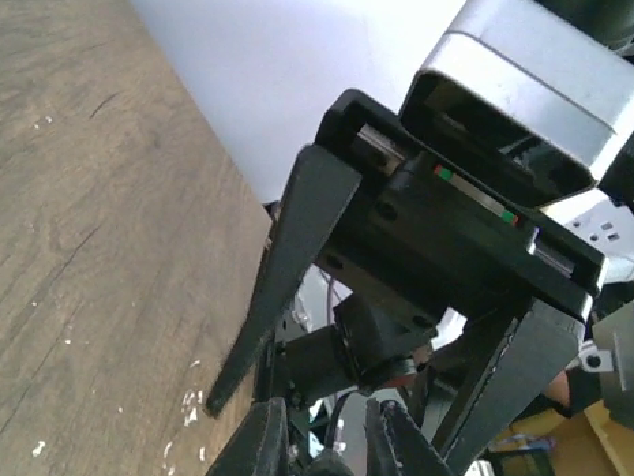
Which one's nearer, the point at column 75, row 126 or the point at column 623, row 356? Looks like the point at column 75, row 126.
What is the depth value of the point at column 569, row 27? About 107 millimetres from the camera.
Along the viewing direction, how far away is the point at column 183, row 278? The camera is 436 millimetres from the point at column 183, row 278.
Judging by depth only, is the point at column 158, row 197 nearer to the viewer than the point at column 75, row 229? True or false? false
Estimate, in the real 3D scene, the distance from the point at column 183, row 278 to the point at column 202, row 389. About 93 millimetres.
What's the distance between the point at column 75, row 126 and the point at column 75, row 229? Best guess: 94 millimetres.
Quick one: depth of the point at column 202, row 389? Approximately 390 millimetres.
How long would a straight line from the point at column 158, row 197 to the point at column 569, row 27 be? My estimate is 395 millimetres.
